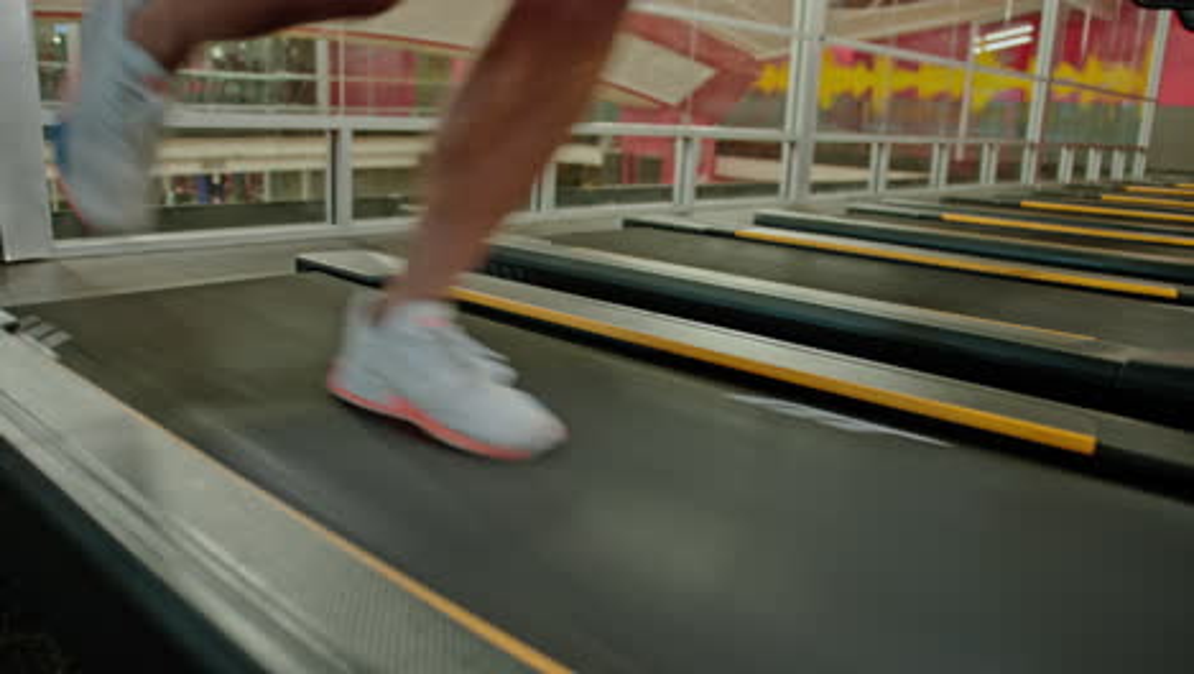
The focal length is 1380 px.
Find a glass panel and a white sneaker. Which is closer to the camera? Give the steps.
Glass panel: at (228, 182), depth ~ 383.4 cm
White sneaker: at (440, 384), depth ~ 151.3 cm
Compare the depths: 151.3 < 383.4
Closer: white sneaker
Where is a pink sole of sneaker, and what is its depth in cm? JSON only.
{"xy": [424, 425], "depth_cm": 155.6}
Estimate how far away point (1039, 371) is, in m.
2.036
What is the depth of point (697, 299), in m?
2.499
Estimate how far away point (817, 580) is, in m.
1.300
